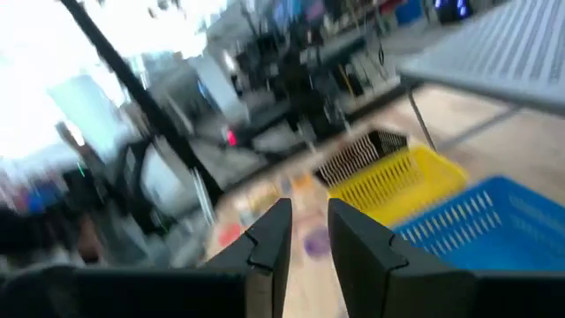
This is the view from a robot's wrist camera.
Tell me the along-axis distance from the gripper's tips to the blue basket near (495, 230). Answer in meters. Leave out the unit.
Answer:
0.154
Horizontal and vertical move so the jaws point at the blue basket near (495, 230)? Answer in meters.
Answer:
0.209 right, 0.115 down
